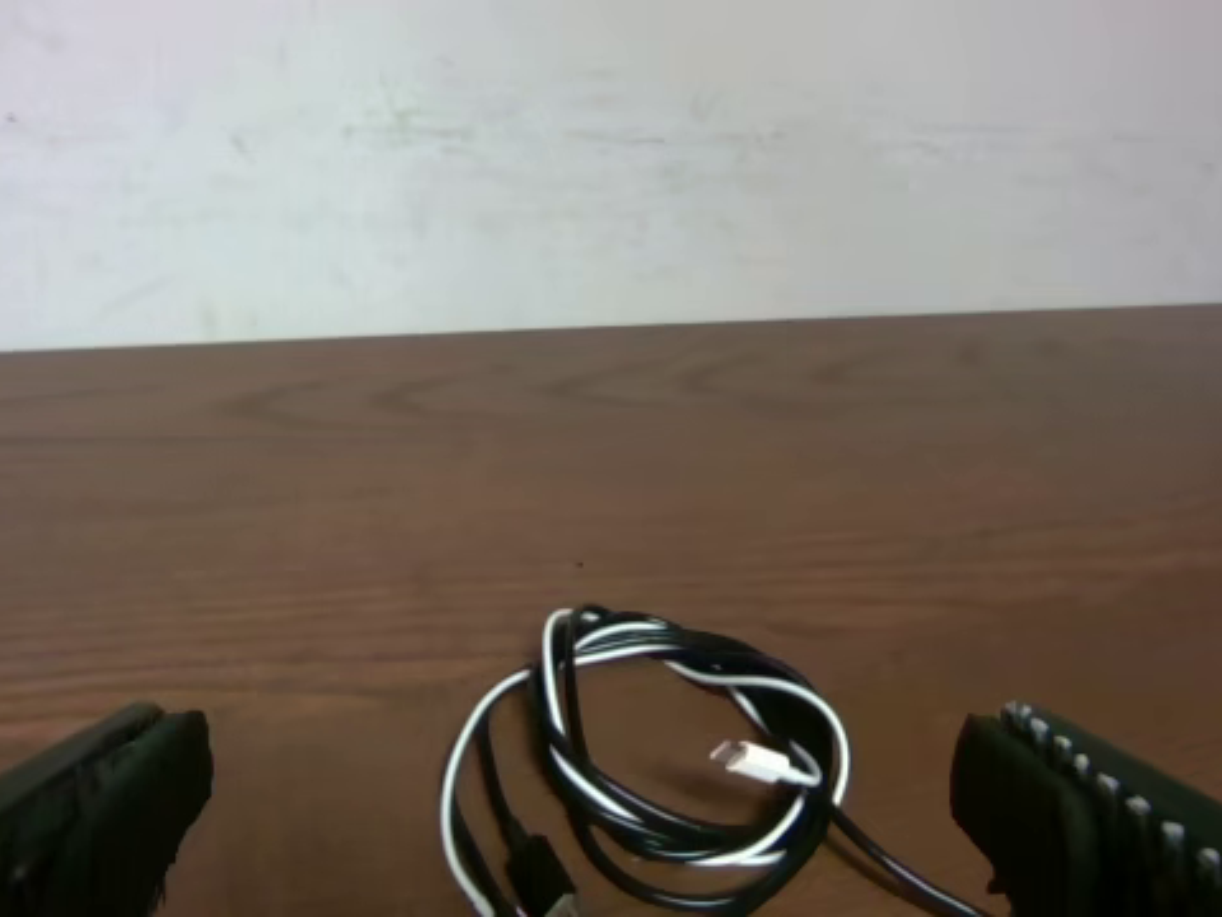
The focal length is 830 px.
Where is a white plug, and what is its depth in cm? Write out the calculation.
Position in the image: (765, 760)
Edges: (716, 749), (815, 782)
Size in pixels = sqrt((815 - 716)^2 + (782 - 749)^2) = 104 px
Real size: about 3.7 cm
Depth = focal length * real size / size in pixels = 830 * 3.7 / 104 = 29.5 cm
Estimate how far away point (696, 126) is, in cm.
56.7
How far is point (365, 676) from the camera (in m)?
0.321
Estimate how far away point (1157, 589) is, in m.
0.406
